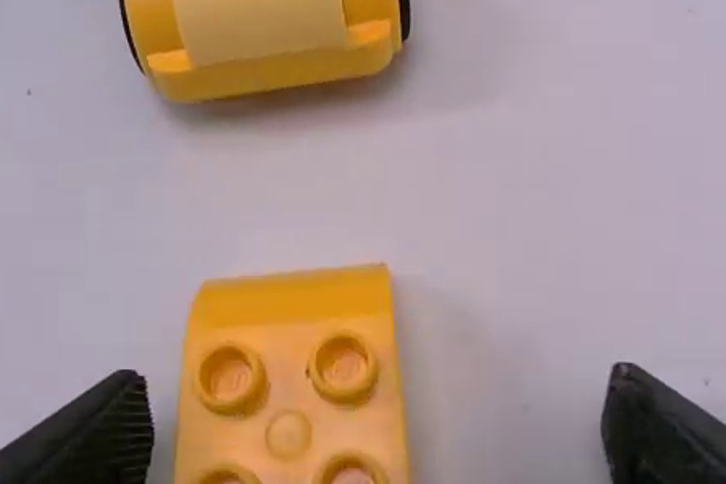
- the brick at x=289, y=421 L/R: left
